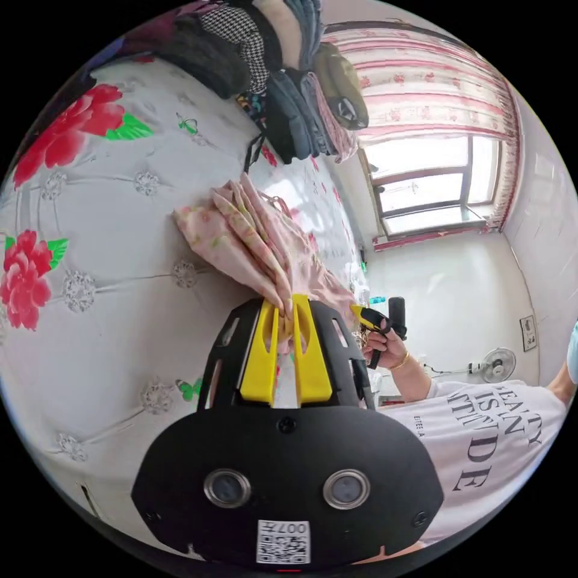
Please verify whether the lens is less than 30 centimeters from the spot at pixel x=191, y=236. yes
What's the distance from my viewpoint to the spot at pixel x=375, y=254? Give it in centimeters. 235.8 centimeters
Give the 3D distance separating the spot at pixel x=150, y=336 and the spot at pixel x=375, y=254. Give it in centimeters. 272.7 centimeters
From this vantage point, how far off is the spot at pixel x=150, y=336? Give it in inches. 4.8 inches
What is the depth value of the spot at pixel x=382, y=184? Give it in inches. 65.9 inches
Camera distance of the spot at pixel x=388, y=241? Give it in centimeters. 205.2 centimeters
